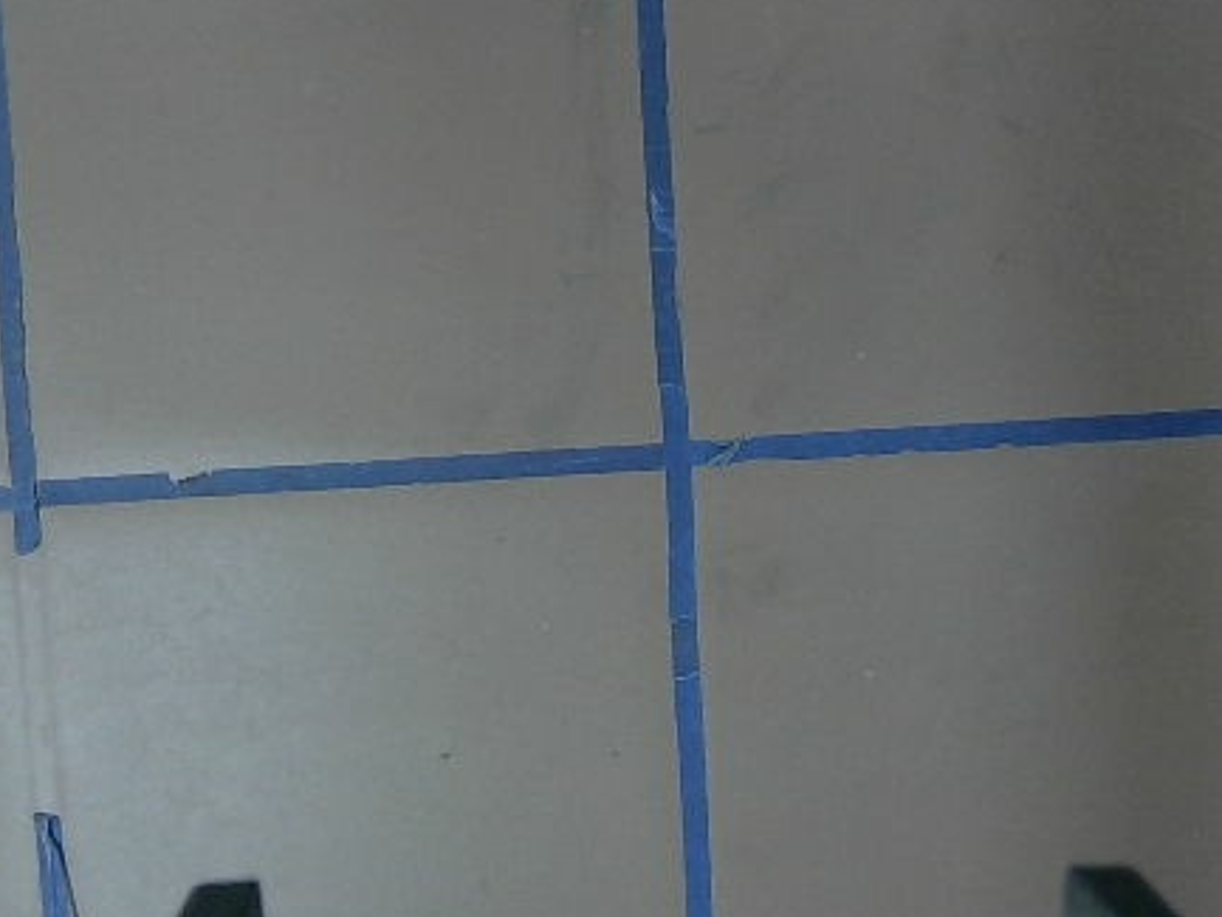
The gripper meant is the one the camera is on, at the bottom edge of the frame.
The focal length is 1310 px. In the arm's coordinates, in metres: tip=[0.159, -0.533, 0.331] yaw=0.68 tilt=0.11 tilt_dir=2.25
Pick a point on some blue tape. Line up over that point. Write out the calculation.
Blue tape: at (55, 898)
Going straight down, the gripper lands at: (595, 587)
Offset right in the image ≈ -0.210 m
Offset up in the image ≈ -0.115 m
Image right, in the arm's axes = (cos(yaw), sin(yaw)) = (cos(0.68), sin(0.68)) = (0.778, 0.629)
Image up, in the arm's axes = (-sin(yaw), cos(yaw)) = (-0.629, 0.778)
Move = offset right × image right + offset up × image up = -0.210 × (0.778, 0.629) + (-0.115) × (-0.629, 0.778) = (-0.091, -0.222) m
New position = tip + move = (0.159, -0.533) + (-0.091, -0.222) = (0.068, -0.755) m
Length of the move = √((-0.091)² + (-0.222)²) = 0.240 m
Lined up before the move (within 0.02 m)? 0.240 ≥ 0.02, so no
